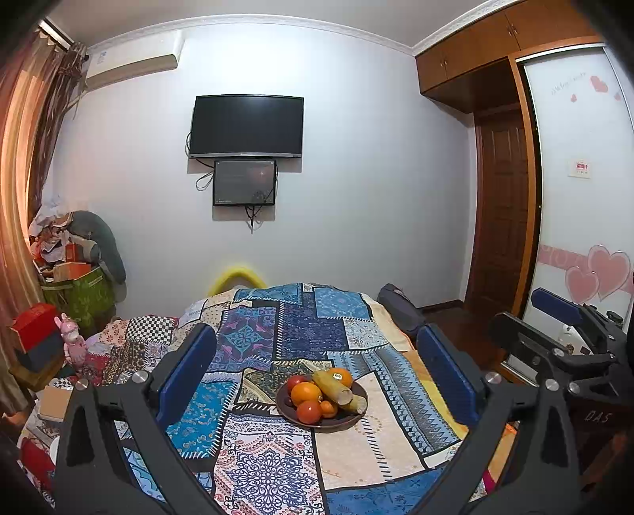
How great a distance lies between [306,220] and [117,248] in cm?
137.7

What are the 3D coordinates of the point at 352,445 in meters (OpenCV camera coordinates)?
(0.060, 0.334, 0.329)

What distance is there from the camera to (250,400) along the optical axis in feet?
1.424

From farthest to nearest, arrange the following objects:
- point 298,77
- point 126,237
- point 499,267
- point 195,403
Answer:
1. point 499,267
2. point 298,77
3. point 126,237
4. point 195,403

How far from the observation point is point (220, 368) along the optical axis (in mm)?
561

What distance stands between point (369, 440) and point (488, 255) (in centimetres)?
217.6

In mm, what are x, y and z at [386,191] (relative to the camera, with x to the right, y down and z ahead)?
(523, -490, 1761)

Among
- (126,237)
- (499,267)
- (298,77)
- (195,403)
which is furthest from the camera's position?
(499,267)

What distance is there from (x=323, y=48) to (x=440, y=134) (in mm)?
1247

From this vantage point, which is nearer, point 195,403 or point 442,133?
point 195,403

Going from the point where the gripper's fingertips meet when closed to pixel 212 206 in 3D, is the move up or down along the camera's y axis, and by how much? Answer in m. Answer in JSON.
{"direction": "up", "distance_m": 0.349}

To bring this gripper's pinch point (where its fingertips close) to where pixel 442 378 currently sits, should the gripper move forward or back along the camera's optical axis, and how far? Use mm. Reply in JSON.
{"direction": "back", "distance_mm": 30}

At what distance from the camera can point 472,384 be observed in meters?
0.079

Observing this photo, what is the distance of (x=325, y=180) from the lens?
1616mm

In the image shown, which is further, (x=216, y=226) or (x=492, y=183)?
(x=492, y=183)

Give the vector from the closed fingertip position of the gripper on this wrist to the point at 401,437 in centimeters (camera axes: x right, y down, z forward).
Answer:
(15.1, 29.7, 20.2)

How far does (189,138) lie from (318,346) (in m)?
1.402

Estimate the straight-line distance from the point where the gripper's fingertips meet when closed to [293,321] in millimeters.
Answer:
656

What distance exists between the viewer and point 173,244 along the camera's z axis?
4.616 feet

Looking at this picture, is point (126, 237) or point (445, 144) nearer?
point (126, 237)

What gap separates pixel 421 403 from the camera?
0.405 meters

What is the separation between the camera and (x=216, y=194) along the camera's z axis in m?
1.364

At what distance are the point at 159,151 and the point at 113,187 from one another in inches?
16.83

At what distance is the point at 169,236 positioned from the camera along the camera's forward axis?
4.548 feet

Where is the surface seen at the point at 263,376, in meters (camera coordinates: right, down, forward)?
(-0.133, 0.295, 0.530)

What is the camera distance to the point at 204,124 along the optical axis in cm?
124.5

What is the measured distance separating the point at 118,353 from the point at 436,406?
1111 mm
